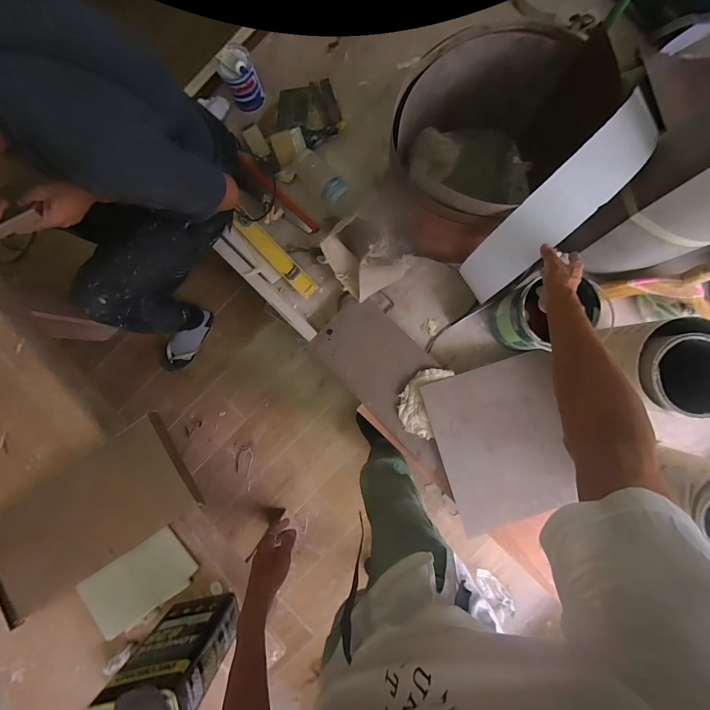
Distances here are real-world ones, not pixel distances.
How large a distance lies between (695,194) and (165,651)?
4.379 ft

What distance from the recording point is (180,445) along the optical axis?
1371mm

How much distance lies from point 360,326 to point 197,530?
0.68 m

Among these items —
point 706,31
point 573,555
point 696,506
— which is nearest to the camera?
point 573,555

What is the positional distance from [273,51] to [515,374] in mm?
1236

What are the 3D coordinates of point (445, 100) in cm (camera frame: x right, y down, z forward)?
(22.7, -64.1, 83.0)

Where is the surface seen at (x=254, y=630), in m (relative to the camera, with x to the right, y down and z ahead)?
(-0.140, 0.383, 0.458)

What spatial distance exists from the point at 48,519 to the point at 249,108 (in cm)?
128.2

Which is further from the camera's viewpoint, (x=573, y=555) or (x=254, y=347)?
(x=254, y=347)

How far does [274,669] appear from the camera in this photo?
1296mm

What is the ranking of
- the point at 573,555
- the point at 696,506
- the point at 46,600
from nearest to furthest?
the point at 573,555, the point at 696,506, the point at 46,600

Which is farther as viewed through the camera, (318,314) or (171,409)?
(171,409)

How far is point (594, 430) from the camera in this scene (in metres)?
0.34

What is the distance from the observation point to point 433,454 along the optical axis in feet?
2.90

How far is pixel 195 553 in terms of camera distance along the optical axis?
803mm

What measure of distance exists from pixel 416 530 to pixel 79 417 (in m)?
0.85

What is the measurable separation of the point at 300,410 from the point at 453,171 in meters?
1.01

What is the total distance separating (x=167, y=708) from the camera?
554 mm

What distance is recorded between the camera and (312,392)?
1358mm

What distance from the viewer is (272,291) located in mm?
984

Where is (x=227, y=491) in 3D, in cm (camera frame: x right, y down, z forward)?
(-52.9, 56.7, 136.6)

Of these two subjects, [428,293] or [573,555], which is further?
[428,293]

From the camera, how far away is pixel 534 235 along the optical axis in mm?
630
